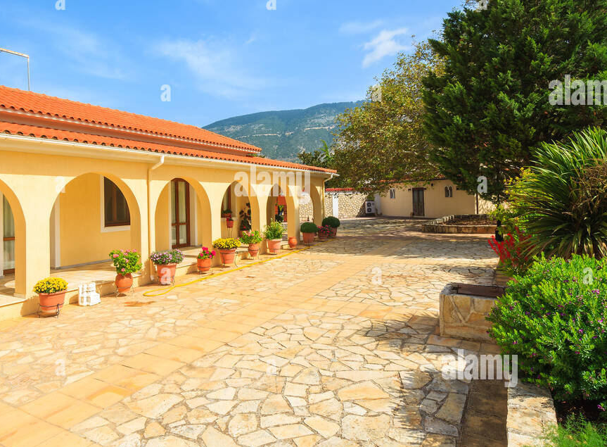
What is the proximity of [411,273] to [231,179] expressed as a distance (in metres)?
6.61

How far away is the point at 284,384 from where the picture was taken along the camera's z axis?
4.66 meters

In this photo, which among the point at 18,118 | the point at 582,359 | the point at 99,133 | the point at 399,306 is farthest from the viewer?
the point at 99,133

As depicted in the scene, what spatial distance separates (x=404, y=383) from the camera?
4.73 metres

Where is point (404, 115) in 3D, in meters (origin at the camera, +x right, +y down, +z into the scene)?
(5.91, -6.47, 24.03)

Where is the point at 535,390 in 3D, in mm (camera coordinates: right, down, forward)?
(1979, 1435, 3587)

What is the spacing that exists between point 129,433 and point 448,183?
107ft

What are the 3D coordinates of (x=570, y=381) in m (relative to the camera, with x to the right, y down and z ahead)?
(2.19, 1.30, 3.47)

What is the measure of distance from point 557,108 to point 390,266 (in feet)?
29.7

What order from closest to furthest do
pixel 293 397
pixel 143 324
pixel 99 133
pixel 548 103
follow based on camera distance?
pixel 293 397 < pixel 143 324 < pixel 99 133 < pixel 548 103

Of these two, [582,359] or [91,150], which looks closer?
[582,359]

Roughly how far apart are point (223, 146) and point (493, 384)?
1444 centimetres

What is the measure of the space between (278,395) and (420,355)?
2229mm

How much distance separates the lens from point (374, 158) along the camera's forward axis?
917 inches

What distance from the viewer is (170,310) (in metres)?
7.76

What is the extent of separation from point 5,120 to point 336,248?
12757mm

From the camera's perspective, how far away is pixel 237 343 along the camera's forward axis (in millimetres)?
5991

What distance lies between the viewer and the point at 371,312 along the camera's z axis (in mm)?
7756

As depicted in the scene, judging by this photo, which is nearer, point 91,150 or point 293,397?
point 293,397

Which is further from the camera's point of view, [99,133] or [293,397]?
[99,133]

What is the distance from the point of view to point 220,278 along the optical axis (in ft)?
36.9

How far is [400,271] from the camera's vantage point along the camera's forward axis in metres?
12.2

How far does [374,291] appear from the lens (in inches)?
373
